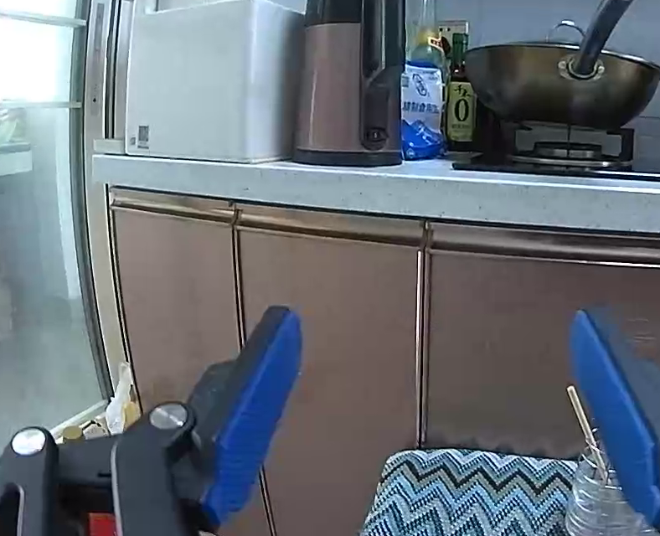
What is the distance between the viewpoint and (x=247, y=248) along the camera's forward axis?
67.3cm

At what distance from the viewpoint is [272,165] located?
2.061 feet

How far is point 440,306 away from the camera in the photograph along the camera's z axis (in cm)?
57.4

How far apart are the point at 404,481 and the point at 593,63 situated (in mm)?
550

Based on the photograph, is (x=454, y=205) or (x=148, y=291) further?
(x=148, y=291)

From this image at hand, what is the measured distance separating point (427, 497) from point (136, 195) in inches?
22.75

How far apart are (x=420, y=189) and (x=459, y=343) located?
184 mm

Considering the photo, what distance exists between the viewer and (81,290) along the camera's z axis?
103.7 centimetres

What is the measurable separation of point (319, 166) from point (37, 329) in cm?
73.4

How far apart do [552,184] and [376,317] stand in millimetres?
258

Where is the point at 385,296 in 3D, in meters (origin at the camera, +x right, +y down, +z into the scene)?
(0.064, 0.033, 0.601)

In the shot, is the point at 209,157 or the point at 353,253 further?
the point at 209,157

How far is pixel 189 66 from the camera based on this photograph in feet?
2.129

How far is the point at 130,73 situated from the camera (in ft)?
2.311

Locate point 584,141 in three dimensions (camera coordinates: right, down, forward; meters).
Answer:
(0.427, -0.207, 0.775)

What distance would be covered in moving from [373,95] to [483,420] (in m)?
0.418

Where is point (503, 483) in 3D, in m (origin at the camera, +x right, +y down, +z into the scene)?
(0.183, 0.254, 0.532)

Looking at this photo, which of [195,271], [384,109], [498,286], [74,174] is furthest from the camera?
[74,174]

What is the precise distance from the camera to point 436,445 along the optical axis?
63.2 centimetres

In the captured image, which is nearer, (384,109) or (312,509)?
(384,109)

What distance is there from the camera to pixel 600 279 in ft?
1.591

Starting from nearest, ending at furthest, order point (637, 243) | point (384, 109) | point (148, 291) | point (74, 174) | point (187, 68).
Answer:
point (637, 243) < point (384, 109) < point (187, 68) < point (148, 291) < point (74, 174)

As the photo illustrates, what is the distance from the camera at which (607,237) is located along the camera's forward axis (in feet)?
1.540
